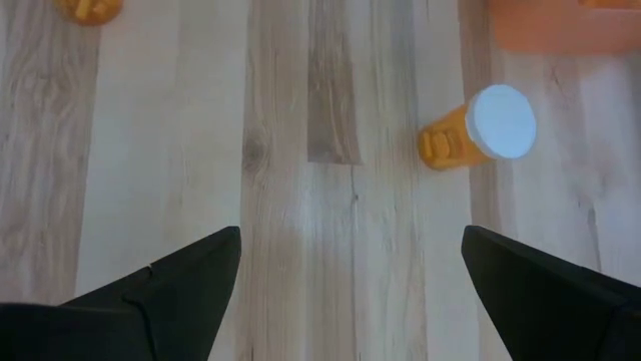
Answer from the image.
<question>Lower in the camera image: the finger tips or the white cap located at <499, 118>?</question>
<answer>the finger tips</answer>
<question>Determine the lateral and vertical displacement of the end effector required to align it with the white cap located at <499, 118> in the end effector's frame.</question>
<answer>right: 9.4 cm and up: 2.4 cm</answer>
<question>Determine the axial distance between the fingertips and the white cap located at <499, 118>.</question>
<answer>9.4 cm</answer>
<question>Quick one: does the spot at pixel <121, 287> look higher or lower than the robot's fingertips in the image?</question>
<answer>lower</answer>
